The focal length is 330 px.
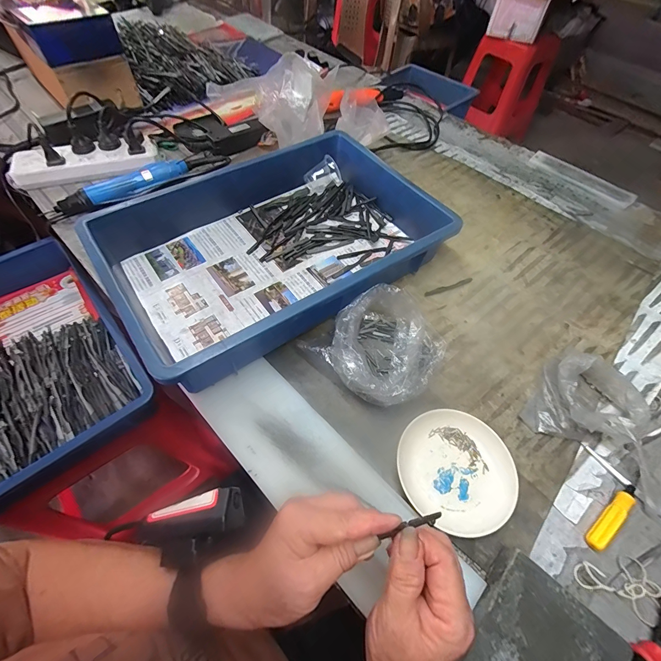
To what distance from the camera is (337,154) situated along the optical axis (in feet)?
1.887

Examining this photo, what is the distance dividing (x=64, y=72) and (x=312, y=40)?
1206mm

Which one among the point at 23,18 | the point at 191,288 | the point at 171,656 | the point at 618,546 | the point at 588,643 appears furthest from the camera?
the point at 23,18

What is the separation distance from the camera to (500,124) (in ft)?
5.554

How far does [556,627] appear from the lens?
0.870ft

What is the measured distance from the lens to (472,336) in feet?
1.465

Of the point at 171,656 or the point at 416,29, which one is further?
the point at 416,29

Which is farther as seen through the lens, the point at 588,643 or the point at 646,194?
the point at 646,194

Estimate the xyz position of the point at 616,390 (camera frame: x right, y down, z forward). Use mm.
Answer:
(348, 73, 400)

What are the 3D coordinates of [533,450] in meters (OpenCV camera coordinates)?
(0.228, 0.135, 0.369)

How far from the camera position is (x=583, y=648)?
0.261 m

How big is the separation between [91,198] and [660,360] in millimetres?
863

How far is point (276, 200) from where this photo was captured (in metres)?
0.557

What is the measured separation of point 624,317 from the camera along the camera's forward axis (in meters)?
0.469

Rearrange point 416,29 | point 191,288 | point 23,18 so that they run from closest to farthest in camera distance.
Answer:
point 191,288 → point 23,18 → point 416,29

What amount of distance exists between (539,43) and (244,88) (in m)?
1.653

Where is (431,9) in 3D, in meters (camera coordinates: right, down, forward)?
(0.492, -1.568, 1.605)

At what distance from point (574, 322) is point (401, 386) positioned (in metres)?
0.295

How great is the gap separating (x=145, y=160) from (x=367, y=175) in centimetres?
39.2

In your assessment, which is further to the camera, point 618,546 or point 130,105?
point 130,105

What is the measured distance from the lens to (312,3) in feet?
4.133

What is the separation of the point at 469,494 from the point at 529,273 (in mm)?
358

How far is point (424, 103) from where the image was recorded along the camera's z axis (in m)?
0.780
